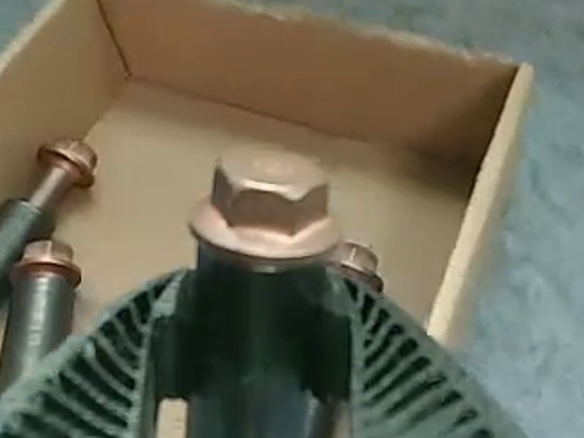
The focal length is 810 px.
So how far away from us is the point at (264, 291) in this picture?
106 millimeters
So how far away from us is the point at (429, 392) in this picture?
96 millimeters
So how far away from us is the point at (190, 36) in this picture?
267 millimeters
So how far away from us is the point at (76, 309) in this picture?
249 millimeters
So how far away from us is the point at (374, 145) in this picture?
272 millimeters
